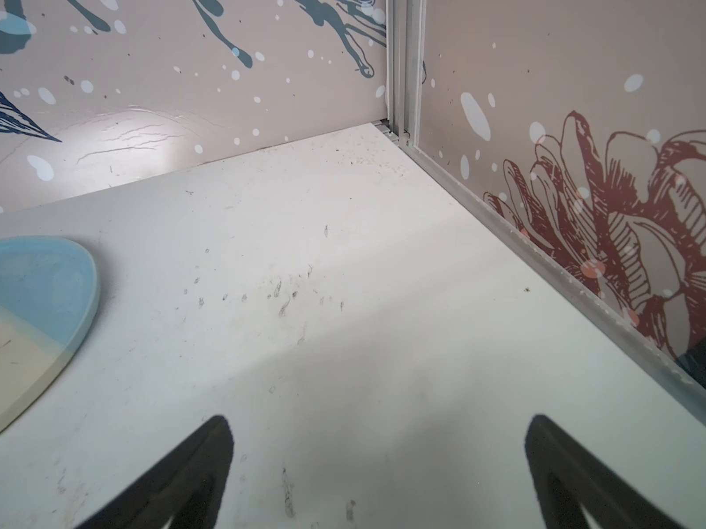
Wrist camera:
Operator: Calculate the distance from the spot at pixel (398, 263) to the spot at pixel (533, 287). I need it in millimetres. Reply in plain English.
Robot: The direct distance between the spot at pixel (398, 263) and the spot at pixel (533, 287) works out to 109 millimetres.
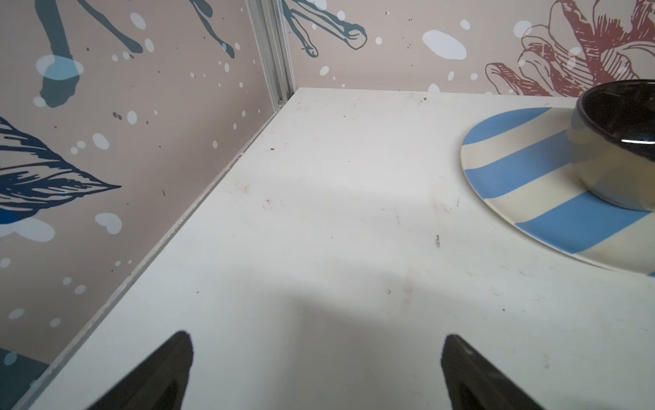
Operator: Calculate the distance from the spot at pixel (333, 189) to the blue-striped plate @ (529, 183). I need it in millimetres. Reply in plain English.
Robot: The direct distance between the spot at pixel (333, 189) and the blue-striped plate @ (529, 183) works out to 177 millimetres.
